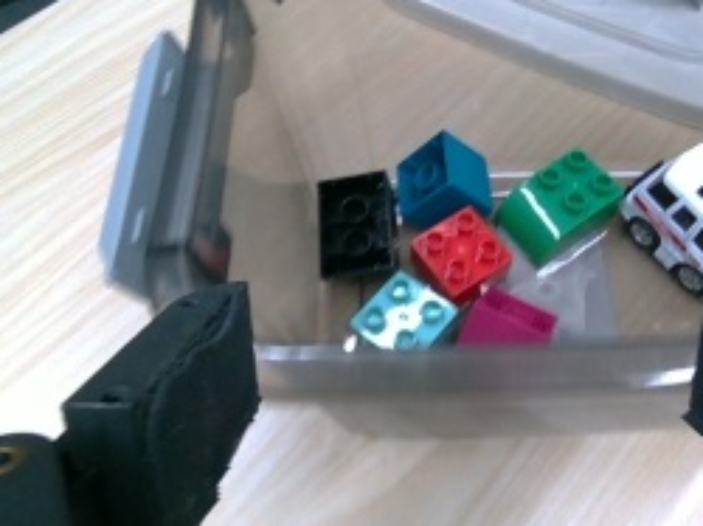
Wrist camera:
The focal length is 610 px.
**Question:** For someone standing behind the camera and facing the same way, is the magenta block at (x=507, y=322) to their left or right of the toy ambulance?
**Answer:** left

**Question:** Trading the positions of the toy ambulance and the magenta block at (x=507, y=322), which of them, the toy ambulance or the magenta block at (x=507, y=322), moves to the right?
**Answer:** the magenta block

**Question:** Taking image rows numbered from the top, is the row of the green brick at (x=563, y=203) minus the row of the magenta block at (x=507, y=322) positive or negative?
**Answer:** negative

**Question:** If a banner gradually covered the image from the top down, which of the magenta block at (x=507, y=322) or the toy ambulance would be hidden first?
**Answer:** the toy ambulance

